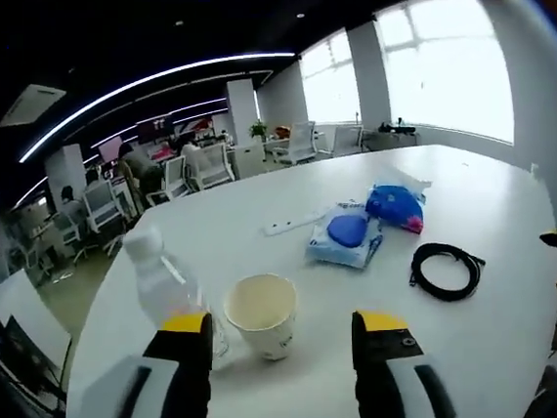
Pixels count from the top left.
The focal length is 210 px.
Of the two, the surface at <342, 102> and the surface at <391, 114>, which one is farther back?

the surface at <342, 102>

The surface at <293, 144> from the surface at <171, 77>, distance?

369 cm

The surface at <277, 133> closer than 700 cm to the lens? Answer yes or no.

yes

Depth to the surface at <448, 131>, please.

164 cm

Which of the surface at <292, 239> and the surface at <171, 77> is at the greater distance from the camera?

the surface at <171, 77>

What's the distance from my viewpoint to the surface at <293, 144>?

280 cm

How far are the surface at <391, 114> and the surface at <277, 133> from each other?

205 cm

